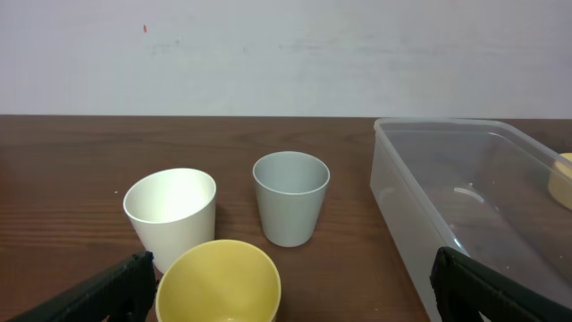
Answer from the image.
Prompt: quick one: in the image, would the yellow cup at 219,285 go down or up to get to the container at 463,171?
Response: Up

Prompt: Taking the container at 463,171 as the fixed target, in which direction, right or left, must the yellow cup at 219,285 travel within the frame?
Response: Right

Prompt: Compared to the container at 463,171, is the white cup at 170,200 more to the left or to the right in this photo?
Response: Left

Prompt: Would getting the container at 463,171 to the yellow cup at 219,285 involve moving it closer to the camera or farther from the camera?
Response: Closer

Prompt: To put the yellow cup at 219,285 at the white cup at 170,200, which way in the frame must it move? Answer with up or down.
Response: Up

